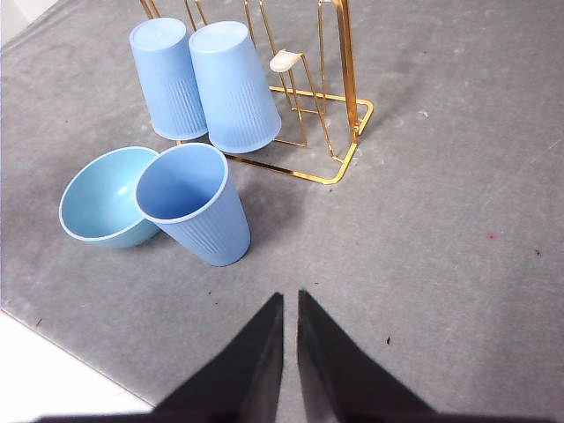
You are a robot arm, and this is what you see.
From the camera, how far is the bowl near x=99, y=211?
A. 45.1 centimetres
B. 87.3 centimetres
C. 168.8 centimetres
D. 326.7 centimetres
A
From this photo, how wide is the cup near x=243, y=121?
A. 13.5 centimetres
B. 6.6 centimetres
B
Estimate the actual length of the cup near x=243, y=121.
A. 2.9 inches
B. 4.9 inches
B
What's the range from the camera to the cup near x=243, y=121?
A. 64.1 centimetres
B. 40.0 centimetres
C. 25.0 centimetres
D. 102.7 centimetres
B
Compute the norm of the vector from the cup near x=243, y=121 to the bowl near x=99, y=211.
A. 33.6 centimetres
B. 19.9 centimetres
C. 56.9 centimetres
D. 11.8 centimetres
B
